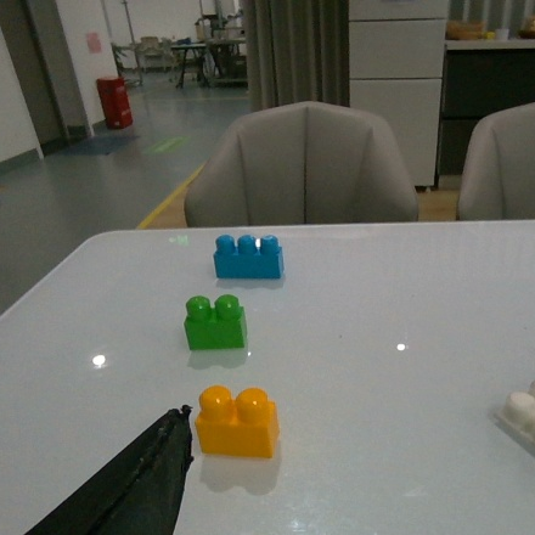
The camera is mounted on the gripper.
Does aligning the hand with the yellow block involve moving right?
No.
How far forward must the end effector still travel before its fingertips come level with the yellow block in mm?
217mm.
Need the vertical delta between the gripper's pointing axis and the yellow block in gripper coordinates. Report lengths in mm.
216mm down.
